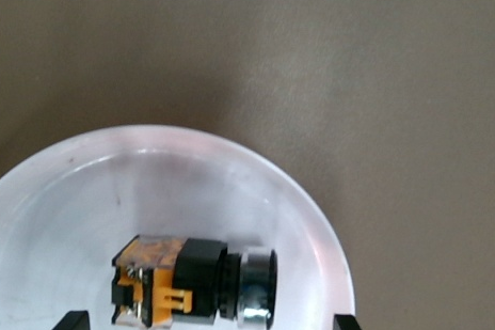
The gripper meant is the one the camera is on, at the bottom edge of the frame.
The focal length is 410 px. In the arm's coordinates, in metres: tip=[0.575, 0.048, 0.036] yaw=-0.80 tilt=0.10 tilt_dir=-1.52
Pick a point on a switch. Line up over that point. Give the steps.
Switch: at (187, 285)
Where the gripper would land: (215, 317)
Offset right in the image ≈ -0.010 m
Offset up in the image ≈ 0.015 m
Image right, in the arm's axes = (cos(yaw), sin(yaw)) = (cos(-0.80), sin(-0.80)) = (0.697, -0.717)
Image up, in the arm's axes = (-sin(yaw), cos(yaw)) = (0.717, 0.697)
Move = offset right × image right + offset up × image up = -0.010 × (0.697, -0.717) + 0.015 × (0.717, 0.697) = (0.004, 0.018) m
Goal = tip + move = (0.575, 0.048) + (0.004, 0.018) = (0.579, 0.066) m
Length of the move = √(0.004² + 0.018²) = 0.018 m
Already lined up (within 0.02 m)? 0.018 < 0.02, so yes
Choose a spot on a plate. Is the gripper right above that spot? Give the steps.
Plate: at (47, 224)
Where the gripper would land: (215, 317)
Offset right in the image ≈ -0.074 m
Offset up in the image ≈ 0.034 m
Image right, in the arm's axes = (cos(yaw), sin(yaw)) = (cos(-0.80), sin(-0.80)) = (0.697, -0.717)
Image up, in the arm's axes = (-sin(yaw), cos(yaw)) = (0.717, 0.697)
Move = offset right × image right + offset up × image up = -0.074 × (0.697, -0.717) + 0.034 × (0.717, 0.697) = (-0.027, 0.077) m
Goal = tip + move = (0.575, 0.048) + (-0.027, 0.077) = (0.548, 0.125) m
Length of the move = √((-0.027)² + 0.077²) = 0.082 m
Lined up (within 0.02 m)? 0.082 ≥ 0.02, so no
